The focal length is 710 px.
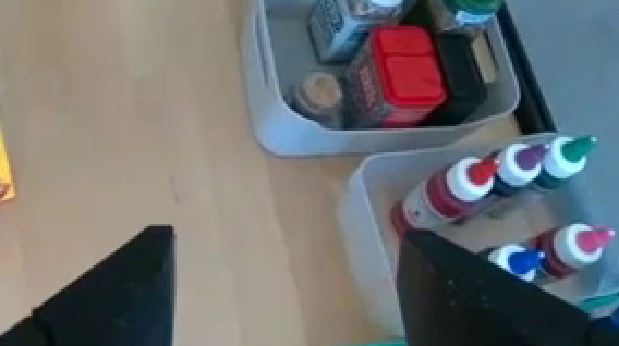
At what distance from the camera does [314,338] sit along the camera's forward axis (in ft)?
1.681

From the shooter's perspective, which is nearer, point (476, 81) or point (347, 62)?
point (476, 81)

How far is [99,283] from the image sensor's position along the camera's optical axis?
81 millimetres

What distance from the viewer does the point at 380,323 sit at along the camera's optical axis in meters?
0.521

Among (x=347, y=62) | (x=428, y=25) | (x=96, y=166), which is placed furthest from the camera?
(x=347, y=62)

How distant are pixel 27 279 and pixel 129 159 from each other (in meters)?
0.112

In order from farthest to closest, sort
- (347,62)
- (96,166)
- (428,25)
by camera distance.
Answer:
(347,62) > (428,25) > (96,166)

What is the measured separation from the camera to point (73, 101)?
51.4 centimetres

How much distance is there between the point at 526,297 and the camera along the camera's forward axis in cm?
8.4

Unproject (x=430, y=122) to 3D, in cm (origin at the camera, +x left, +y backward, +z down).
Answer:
(-9.1, -55.4, -3.9)

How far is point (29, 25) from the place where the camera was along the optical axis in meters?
0.523

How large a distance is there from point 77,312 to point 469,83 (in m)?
0.488

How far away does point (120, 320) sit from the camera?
0.236 ft

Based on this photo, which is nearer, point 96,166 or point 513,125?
point 96,166

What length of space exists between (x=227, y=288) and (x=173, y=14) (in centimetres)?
23.0

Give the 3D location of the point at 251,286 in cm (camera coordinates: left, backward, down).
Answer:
(4.3, -51.0, 8.1)

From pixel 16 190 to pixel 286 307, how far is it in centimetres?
20.9

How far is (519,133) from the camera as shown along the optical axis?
2.098ft

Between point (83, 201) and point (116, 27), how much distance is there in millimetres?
149

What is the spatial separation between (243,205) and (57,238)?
13.7 cm

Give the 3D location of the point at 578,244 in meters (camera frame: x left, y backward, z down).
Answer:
(-0.177, -0.497, 0.047)

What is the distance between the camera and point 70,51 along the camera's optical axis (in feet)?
1.733
